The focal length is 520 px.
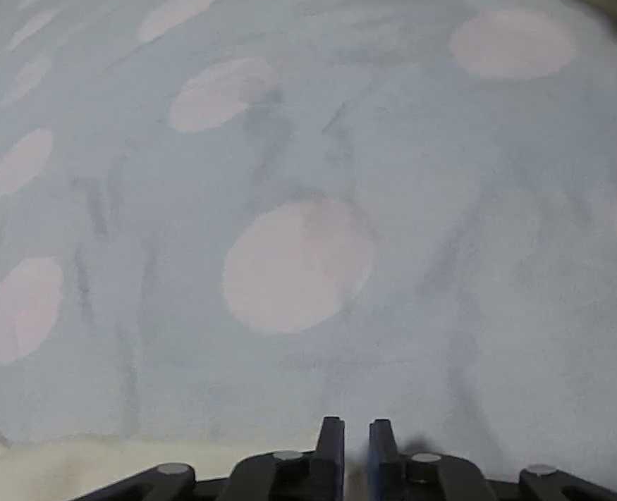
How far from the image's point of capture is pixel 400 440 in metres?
0.184

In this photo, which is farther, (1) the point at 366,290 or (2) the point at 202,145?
(2) the point at 202,145

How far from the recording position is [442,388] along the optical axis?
18.9 cm

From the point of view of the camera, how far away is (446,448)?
6.97 inches

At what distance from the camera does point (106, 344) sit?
0.837 feet

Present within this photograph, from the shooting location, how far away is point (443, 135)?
0.249 meters

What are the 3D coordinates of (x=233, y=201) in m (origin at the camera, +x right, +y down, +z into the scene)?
(-0.039, -0.026, 0.272)

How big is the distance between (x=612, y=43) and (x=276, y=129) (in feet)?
0.646

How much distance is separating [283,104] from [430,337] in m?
0.165

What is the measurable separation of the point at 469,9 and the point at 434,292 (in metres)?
0.193

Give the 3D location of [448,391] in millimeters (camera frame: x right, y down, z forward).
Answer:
(52, 52, 188)

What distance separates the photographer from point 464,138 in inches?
9.60

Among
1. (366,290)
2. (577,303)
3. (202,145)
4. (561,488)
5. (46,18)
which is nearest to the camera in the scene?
(561,488)

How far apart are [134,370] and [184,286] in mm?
48

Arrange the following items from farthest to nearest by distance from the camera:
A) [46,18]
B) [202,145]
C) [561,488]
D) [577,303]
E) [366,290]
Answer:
[46,18], [202,145], [366,290], [577,303], [561,488]

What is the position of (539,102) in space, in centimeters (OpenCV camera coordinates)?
(11.4, -7.7, 24.0)

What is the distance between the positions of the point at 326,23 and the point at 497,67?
0.123 m

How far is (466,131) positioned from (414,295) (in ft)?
0.296

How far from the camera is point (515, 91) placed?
0.249 meters

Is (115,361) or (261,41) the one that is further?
(261,41)

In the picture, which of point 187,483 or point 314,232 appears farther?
point 314,232

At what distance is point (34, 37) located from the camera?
20.60 inches

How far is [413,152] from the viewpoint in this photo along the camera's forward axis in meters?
0.249
